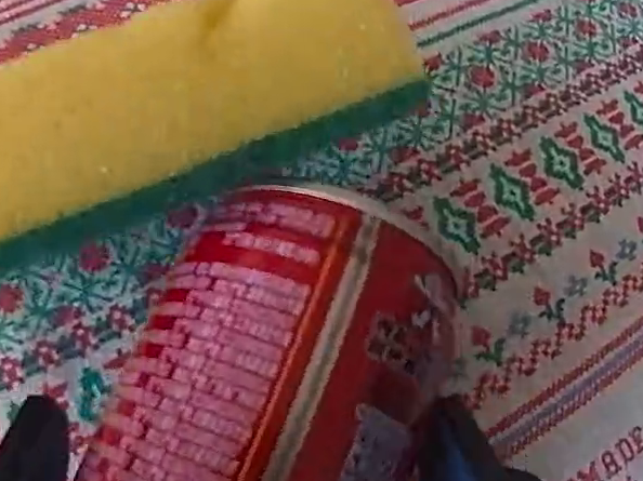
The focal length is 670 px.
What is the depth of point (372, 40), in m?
0.098
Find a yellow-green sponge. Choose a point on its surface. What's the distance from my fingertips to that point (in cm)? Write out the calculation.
Where the fingertips would meet: pixel (239, 416), depth ≈ 13.1 cm
Yellow-green sponge: pixel (62, 145), depth ≈ 9.0 cm
Forward = object depth - fingertip depth = 9.0 - 13.1 = -4.1 cm
Right of the fingertips ≈ -2.5 cm
Down from the fingertips ≈ -4.8 cm
Total distance = √(forward² + right² + down²) = √((-4.1)² + (-2.5)² + (-4.8)²) = 6.8 cm
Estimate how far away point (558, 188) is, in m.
0.152
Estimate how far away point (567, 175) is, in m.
0.153
